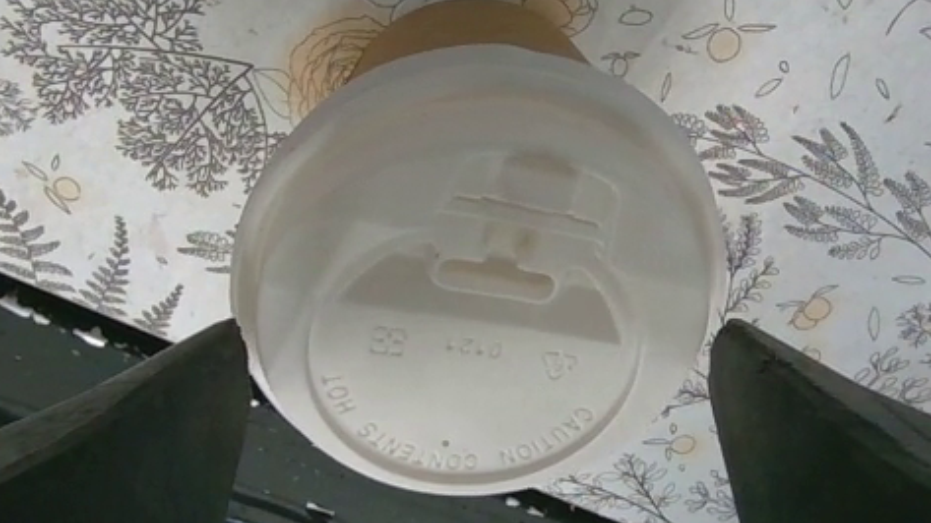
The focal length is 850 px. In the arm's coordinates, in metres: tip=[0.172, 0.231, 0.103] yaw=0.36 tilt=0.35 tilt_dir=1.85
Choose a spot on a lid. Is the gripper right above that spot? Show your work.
Lid: at (477, 266)
Where the gripper would land: (477, 340)
Gap right in the picture ≈ 0.001 m
Gap up in the picture ≈ 0.016 m
Picture right, in the arm's axes = (cos(yaw), sin(yaw)) = (cos(0.36), sin(0.36)) = (0.936, 0.352)
Picture up, in the arm's axes = (-sin(yaw), cos(yaw)) = (-0.352, 0.936)
Move = gap right * picture right + gap up * picture up = 0.001 * (0.936, 0.352) + 0.016 * (-0.352, 0.936) = (-0.005, 0.015) m
Goal = tip + move = (0.172, 0.231) + (-0.005, 0.015) = (0.167, 0.246) m
Length of the move = sqrt((-0.005)^2 + 0.015^2) = 0.016 m
Lined up (within 0.02 m)? 0.016 < 0.02, so yes
